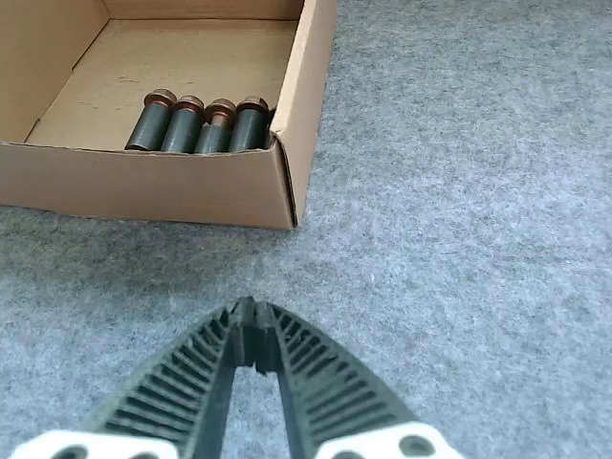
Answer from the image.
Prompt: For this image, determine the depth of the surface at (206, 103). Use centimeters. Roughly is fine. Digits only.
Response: 27

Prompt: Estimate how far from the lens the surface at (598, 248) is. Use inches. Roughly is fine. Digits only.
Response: 7

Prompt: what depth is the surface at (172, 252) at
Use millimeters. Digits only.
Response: 212

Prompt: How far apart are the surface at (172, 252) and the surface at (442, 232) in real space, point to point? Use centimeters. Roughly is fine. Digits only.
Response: 13

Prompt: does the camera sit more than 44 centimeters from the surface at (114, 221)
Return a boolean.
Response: False

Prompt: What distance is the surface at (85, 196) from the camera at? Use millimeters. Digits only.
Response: 208

